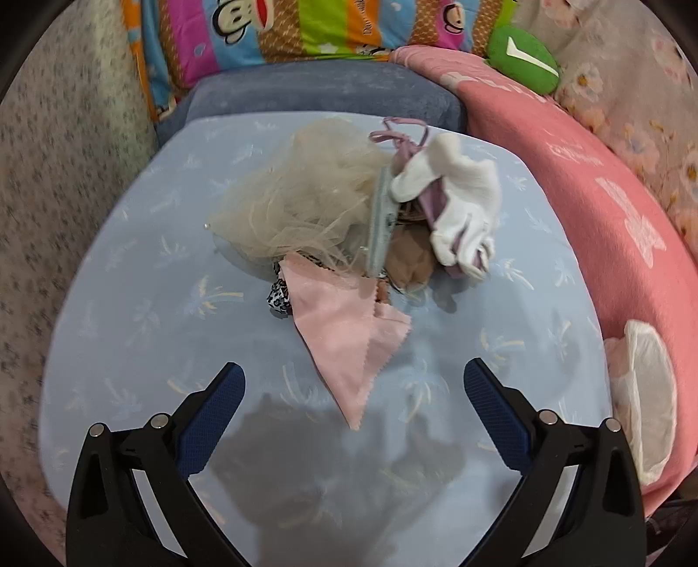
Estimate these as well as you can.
Check whether the distance from the camera to the spot at <380, 227> exceeds 0.1 metres.
yes

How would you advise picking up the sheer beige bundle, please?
Please grip a gathered fold gently and lift slowly so the delicate material doesn't snag.

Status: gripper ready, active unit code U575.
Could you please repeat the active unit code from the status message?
The active unit code is U575.

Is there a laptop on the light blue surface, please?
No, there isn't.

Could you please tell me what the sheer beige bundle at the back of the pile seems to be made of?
Thin, net-like fabric

In this picture, how far from the camera is the spot at pixel <353, 443>?
0.164 metres

